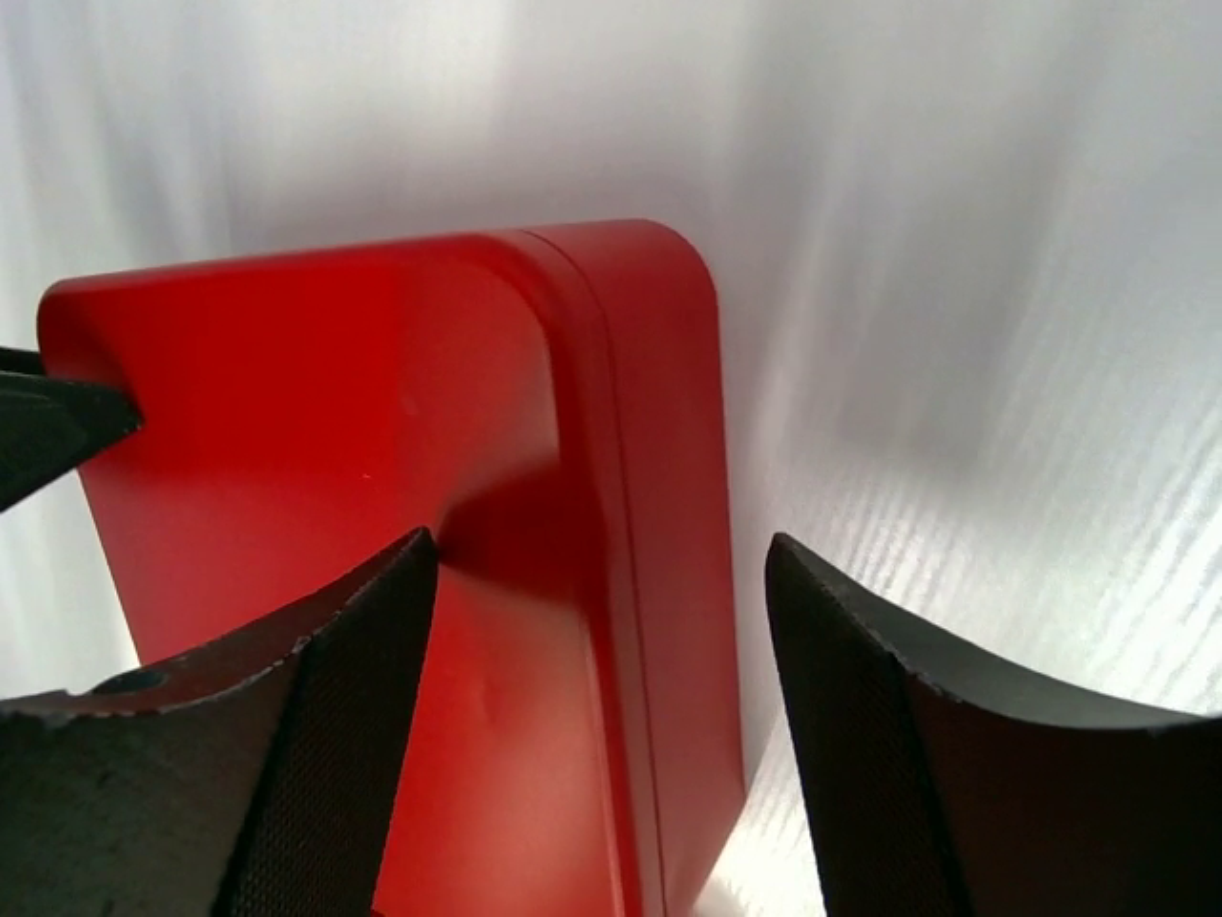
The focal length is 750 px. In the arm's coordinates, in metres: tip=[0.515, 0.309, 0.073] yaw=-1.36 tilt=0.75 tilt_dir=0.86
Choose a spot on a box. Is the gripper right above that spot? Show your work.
Box: pixel (344, 421)
Where the gripper would land: (599, 547)
Gap right in the image ~ -0.050 m
Gap up in the image ~ 0.023 m
Image right, in the arm's axes = (cos(yaw), sin(yaw)) = (cos(-1.36), sin(-1.36)) = (0.209, -0.978)
Image up, in the arm's axes = (-sin(yaw), cos(yaw)) = (0.978, 0.209)
Move = gap right * image right + gap up * image up = -0.050 * (0.209, -0.978) + 0.023 * (0.978, 0.209) = (0.012, 0.054) m
New position = tip + move = (0.515, 0.309) + (0.012, 0.054) = (0.527, 0.363) m
Length of the move = sqrt(0.012**2 + 0.054**2) = 0.055 m
Lined up (within 0.02 m)? 0.055 >= 0.02, so no
